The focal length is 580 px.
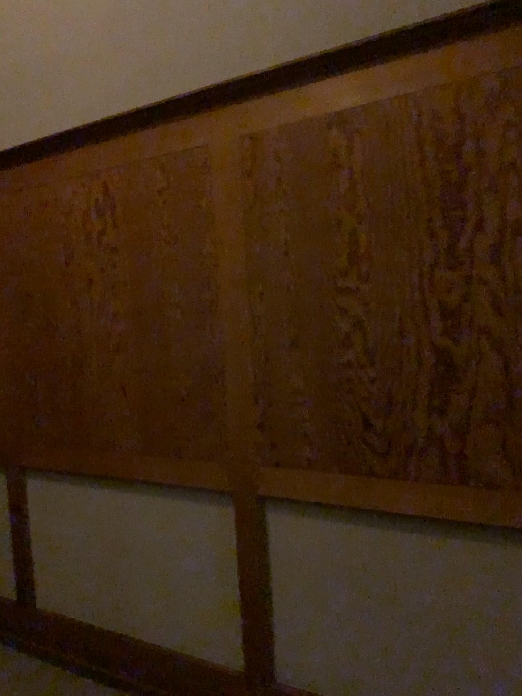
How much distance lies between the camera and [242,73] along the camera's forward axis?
77.1 inches

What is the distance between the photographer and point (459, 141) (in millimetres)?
1572

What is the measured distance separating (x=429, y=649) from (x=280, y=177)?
1.52 m

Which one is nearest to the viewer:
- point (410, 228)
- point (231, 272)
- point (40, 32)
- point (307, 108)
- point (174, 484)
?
point (410, 228)

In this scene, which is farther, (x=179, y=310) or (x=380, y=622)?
(x=179, y=310)

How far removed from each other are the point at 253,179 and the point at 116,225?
24.7 inches

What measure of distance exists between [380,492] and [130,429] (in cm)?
102

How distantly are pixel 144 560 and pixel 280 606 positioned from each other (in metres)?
0.63

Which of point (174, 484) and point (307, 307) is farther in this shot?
point (174, 484)

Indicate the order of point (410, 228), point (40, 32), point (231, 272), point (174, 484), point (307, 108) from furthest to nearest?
point (40, 32) → point (174, 484) → point (231, 272) → point (307, 108) → point (410, 228)

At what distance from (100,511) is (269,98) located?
175 centimetres

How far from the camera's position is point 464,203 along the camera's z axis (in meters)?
1.57

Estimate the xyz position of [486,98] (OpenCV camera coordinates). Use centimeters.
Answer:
(60, -64, 153)

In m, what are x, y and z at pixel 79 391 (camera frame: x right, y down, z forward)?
(-0.75, 0.21, 2.42)

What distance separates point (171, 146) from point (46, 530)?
5.81ft

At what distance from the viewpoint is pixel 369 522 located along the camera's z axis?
5.97ft

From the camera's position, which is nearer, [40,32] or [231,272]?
[231,272]

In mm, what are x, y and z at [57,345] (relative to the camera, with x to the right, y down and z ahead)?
(-858, 21, 2469)

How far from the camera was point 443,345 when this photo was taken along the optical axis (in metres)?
1.63

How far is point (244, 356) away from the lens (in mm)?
1988

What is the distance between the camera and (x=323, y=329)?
183cm

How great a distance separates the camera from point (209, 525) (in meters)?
2.16

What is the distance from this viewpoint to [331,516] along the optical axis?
1.89 meters
